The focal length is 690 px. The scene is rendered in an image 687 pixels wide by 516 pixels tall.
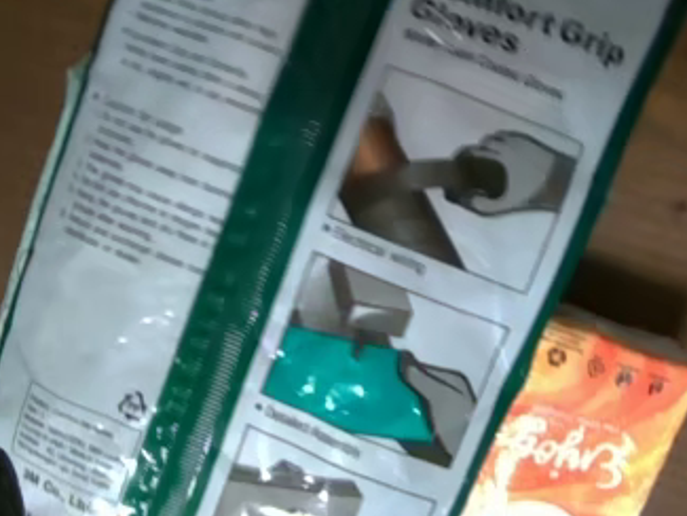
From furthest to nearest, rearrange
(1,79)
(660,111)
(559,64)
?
(1,79) → (660,111) → (559,64)

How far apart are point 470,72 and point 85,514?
15.3cm

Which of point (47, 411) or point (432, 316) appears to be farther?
point (47, 411)

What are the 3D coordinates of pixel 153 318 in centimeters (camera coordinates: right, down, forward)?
(-4.9, 1.6, 17.9)

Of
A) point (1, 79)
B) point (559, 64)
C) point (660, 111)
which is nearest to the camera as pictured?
point (559, 64)

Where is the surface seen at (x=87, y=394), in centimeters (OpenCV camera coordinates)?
(-6.8, 3.6, 18.4)

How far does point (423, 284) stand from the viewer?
16.4cm

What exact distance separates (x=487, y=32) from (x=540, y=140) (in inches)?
1.11

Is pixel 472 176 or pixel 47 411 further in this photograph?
pixel 47 411

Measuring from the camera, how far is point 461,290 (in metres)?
0.164

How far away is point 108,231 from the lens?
0.588 ft

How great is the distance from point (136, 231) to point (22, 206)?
0.068 metres

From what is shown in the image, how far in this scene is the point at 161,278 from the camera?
7.00 inches

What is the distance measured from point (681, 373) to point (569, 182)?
0.183ft

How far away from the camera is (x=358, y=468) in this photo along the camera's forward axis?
17.1 cm

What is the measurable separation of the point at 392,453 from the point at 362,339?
3.0cm

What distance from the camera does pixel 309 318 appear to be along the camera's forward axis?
0.555 ft

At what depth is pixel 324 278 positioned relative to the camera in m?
0.168

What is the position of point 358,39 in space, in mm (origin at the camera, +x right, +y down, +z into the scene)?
(4, -53, 164)

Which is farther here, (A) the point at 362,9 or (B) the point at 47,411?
(B) the point at 47,411

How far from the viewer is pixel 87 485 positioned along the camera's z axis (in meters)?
0.186

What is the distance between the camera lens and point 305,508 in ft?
0.570

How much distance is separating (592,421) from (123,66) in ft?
0.494
